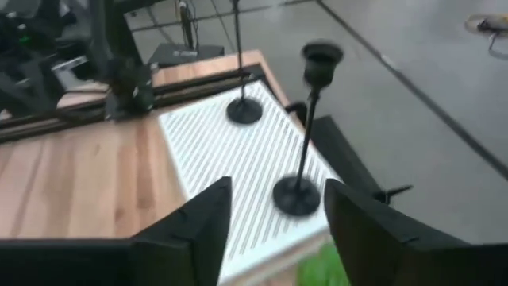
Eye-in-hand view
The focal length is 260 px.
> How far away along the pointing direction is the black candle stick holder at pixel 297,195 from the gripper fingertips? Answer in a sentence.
To be level with the black candle stick holder at pixel 297,195, the gripper must still advance 0.215m.
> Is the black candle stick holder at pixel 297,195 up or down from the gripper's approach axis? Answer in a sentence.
To aim directly at the black candle stick holder at pixel 297,195, the end effector must shift, in its own frame, down.
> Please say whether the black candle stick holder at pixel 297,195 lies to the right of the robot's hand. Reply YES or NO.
YES
